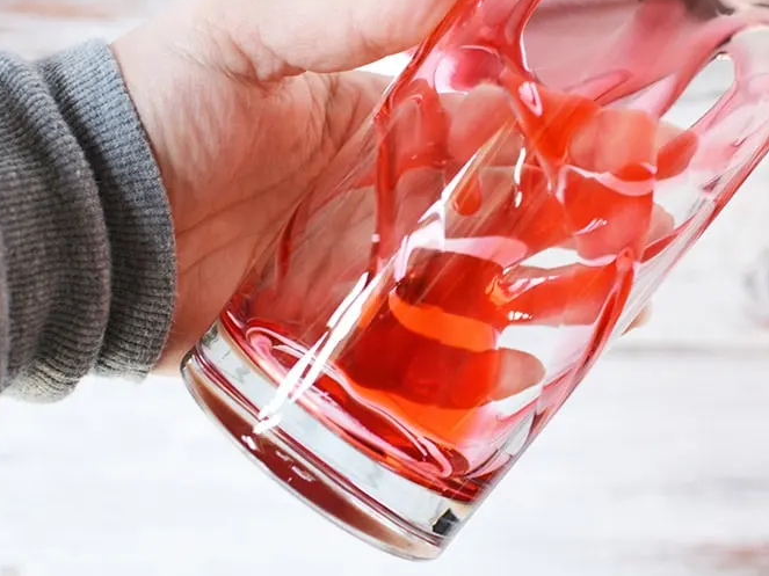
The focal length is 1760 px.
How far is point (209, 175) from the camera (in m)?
0.458
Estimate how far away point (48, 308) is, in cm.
40.5
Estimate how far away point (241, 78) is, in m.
0.452
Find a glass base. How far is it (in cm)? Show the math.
Location: (318, 459)
Edge pixels: (186, 359), (441, 549)
Apparent size = √((441 − 186)² + (549 − 359)²) = 318 px
Real size ≈ 6.7 cm
Depth = focal length × real size ÷ apparent size = 1760 × 6.7 ÷ 318 = 37.1 cm
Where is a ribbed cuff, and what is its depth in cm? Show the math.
Location: (121, 206)
Edge pixels: (88, 44), (146, 373)
Apparent size = √((146 − 88)² + (373 − 44)²) = 334 px
Real size ≈ 8.0 cm
Depth = focal length × real size ÷ apparent size = 1760 × 8.0 ÷ 334 = 42.2 cm
